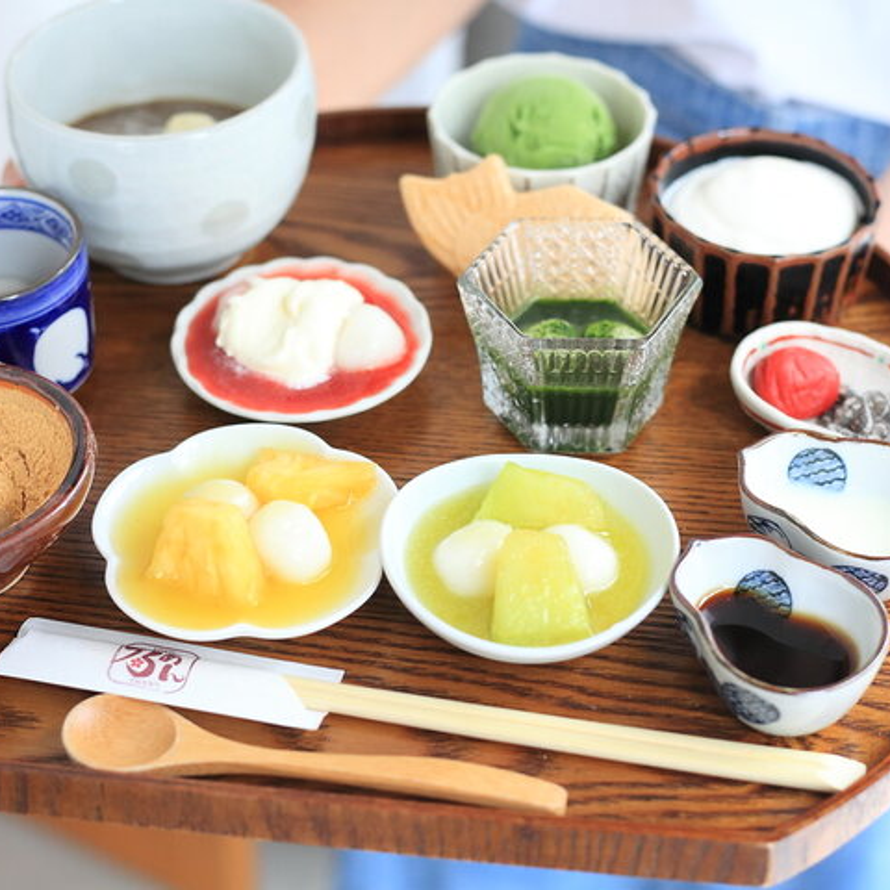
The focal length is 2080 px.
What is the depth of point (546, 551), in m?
0.53
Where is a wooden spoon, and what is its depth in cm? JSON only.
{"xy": [217, 755], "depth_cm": 50.2}
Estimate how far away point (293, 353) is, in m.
0.60
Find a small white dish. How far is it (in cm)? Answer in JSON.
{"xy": [230, 453], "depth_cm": 58.3}
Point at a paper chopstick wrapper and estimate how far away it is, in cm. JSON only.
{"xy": [162, 670], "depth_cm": 52.5}
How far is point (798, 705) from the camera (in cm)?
49.6
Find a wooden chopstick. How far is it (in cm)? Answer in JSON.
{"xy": [584, 738], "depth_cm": 50.7}
